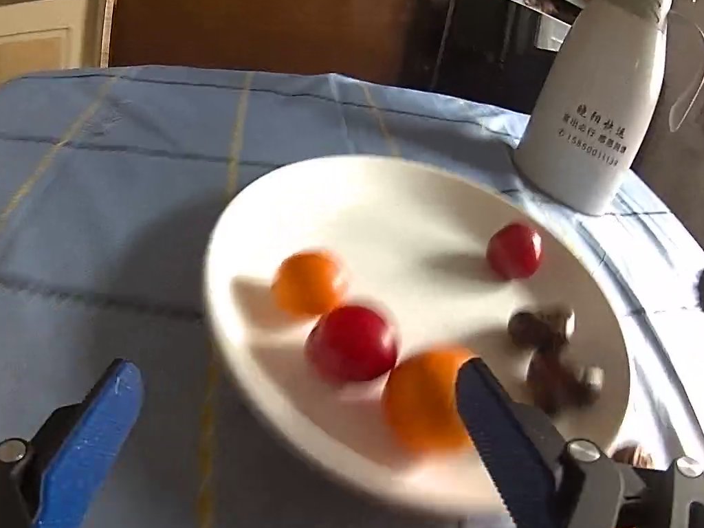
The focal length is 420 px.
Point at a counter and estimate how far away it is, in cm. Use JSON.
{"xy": [29, 280], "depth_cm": 20.7}
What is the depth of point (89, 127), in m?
0.346
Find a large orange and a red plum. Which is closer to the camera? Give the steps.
Large orange: at (424, 400), depth ≈ 14.2 cm
Red plum: at (352, 343), depth ≈ 16.7 cm
Compare the depths: 14.2 < 16.7
Answer: large orange
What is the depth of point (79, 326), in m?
0.194
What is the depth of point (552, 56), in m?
0.979
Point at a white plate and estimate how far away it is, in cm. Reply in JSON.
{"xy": [372, 197], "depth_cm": 30.1}
